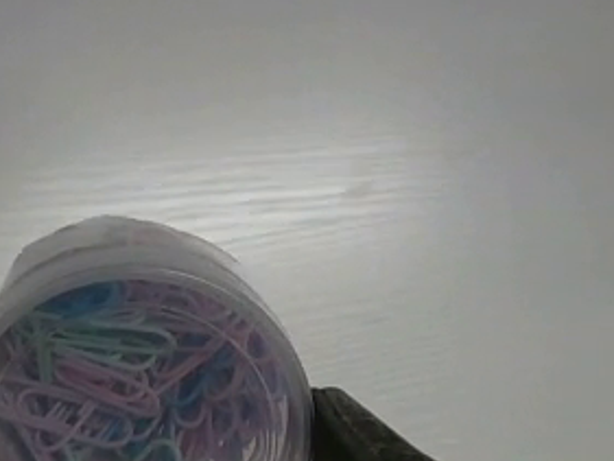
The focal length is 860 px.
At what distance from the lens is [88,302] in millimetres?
137

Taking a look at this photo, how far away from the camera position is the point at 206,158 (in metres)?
0.319

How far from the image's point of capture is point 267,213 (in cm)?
32.4

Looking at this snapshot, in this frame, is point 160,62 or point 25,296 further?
point 160,62

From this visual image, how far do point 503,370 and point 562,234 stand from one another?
6.2cm

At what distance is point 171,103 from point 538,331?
0.563 feet

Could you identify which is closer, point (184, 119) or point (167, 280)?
point (167, 280)

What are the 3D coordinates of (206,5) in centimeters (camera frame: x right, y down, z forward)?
(-3.9, -8.4, 32.8)

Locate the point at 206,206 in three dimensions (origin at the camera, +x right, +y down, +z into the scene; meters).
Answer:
(-0.037, -0.009, 0.316)

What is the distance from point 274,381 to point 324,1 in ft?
0.780

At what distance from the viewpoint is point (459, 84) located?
36.2cm

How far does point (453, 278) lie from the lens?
0.348m

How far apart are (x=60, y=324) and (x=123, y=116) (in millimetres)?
185

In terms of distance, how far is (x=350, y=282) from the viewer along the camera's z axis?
1.089ft

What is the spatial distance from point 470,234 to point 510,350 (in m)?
0.048

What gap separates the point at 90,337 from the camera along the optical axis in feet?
0.444

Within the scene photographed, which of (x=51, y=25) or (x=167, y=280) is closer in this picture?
(x=167, y=280)

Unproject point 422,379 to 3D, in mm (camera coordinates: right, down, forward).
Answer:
(44, 58, 337)

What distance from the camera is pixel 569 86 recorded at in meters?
0.381

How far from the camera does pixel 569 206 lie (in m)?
0.372

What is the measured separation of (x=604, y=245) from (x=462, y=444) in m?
0.104

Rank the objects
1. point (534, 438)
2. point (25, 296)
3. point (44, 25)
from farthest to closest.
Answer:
point (534, 438), point (44, 25), point (25, 296)

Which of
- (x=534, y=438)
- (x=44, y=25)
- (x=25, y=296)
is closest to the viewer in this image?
(x=25, y=296)
